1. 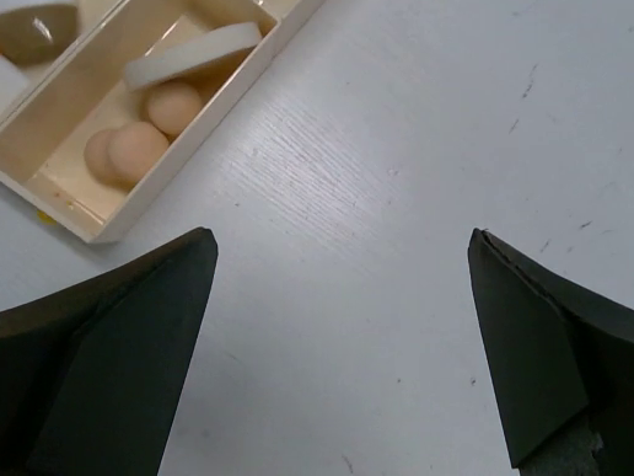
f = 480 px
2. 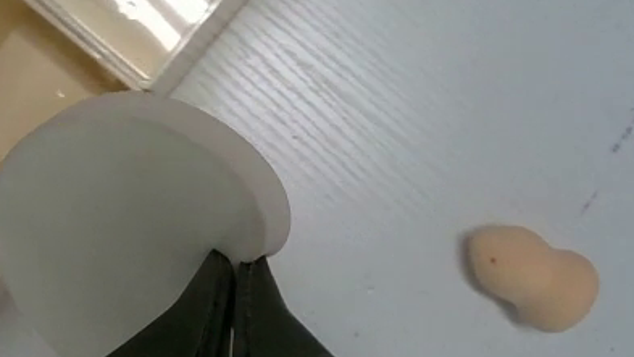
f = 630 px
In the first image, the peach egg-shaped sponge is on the left.
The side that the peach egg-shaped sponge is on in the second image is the right.
